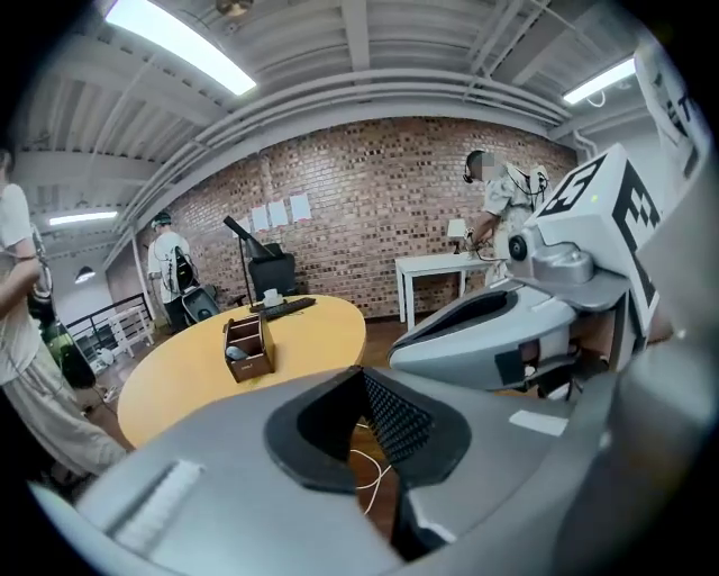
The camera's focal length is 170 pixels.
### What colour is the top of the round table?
Yellowish tan

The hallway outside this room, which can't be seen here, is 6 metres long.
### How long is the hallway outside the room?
6 metres

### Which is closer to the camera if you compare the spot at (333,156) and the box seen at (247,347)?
The box seen at (247,347)

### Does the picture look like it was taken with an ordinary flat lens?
No, the view is strongly curved with dark corners, like a fisheye lens.

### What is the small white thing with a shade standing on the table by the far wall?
It looks like a small table lamp.

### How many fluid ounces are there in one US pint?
16 fluid ounces

